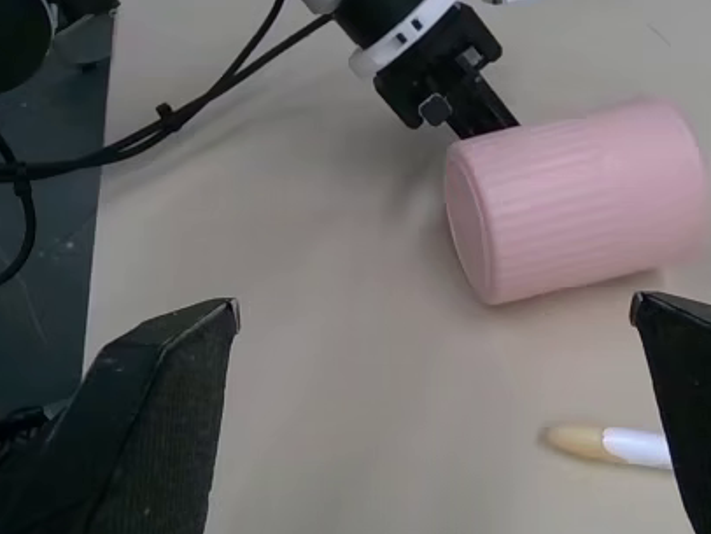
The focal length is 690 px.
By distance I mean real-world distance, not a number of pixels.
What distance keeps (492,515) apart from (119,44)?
410 millimetres

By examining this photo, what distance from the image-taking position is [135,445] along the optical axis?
0.066 meters

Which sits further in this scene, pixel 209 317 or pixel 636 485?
pixel 636 485

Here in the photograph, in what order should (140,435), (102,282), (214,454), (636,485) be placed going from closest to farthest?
(140,435), (214,454), (636,485), (102,282)

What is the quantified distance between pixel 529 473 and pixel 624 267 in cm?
9.4

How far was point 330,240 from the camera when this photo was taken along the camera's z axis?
35.8 cm

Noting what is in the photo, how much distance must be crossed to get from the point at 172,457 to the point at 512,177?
0.737ft

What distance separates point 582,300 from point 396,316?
0.280 feet

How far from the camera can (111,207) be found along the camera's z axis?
15.42 inches

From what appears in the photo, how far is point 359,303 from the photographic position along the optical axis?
32.7cm

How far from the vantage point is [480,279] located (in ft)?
0.946

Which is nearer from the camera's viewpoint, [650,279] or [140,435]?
[140,435]

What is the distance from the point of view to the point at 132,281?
35.1 cm

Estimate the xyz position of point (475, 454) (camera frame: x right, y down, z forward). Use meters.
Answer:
(0.047, 0.073, 0.265)

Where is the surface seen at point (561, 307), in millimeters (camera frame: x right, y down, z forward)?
(94, 18, 309)

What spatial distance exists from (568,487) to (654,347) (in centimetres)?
17.6

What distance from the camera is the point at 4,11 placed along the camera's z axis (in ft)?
0.894

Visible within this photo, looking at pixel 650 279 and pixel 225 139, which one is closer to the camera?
pixel 650 279

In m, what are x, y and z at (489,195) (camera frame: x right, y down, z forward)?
(0.054, -0.029, 0.274)

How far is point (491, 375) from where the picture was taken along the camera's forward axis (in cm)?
28.9

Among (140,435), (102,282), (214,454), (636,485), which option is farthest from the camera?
(102,282)

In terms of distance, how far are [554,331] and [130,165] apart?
0.267m

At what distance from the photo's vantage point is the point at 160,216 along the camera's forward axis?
0.386 metres
